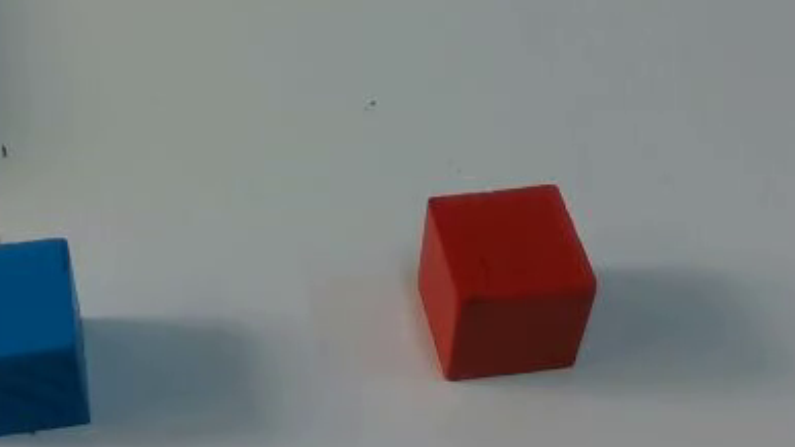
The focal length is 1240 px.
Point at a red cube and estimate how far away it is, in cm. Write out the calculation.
Position in the image: (509, 281)
Endpoints: (497, 192), (516, 371)
Apparent size = √((516 - 497)² + (371 - 192)²) = 180 px
Actual size ≈ 6.6 cm
Distance from the camera = focal length · actual size / apparent size = 1240 · 6.6 / 180 = 45.5 cm
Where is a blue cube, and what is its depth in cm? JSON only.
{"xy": [7, 335], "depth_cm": 42.3}
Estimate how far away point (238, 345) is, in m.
0.478
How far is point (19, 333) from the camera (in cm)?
42.3
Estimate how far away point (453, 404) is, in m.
0.458
